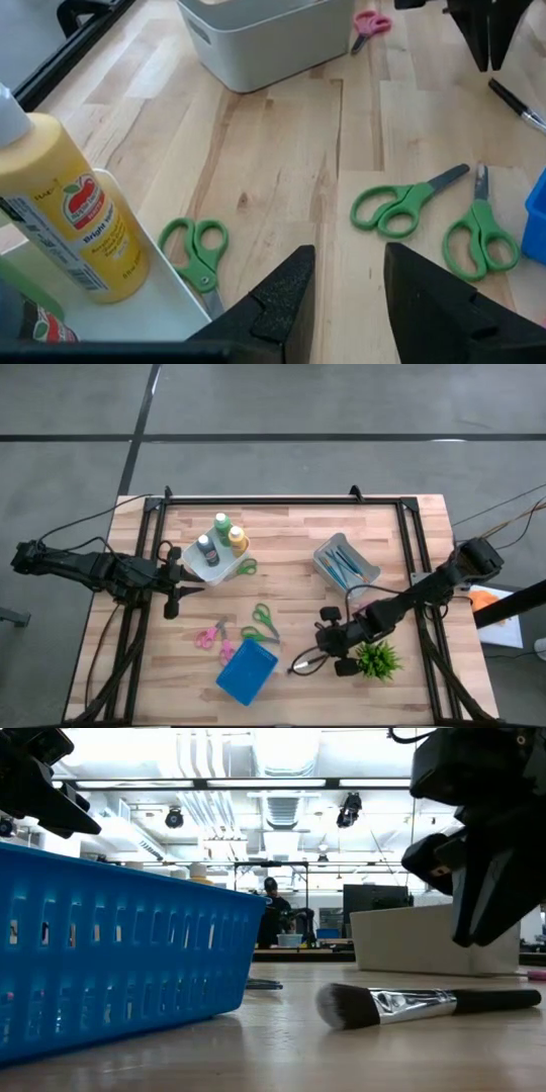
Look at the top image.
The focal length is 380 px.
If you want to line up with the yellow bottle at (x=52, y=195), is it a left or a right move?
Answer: left
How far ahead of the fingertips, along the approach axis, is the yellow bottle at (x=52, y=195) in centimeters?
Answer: 8.6 cm
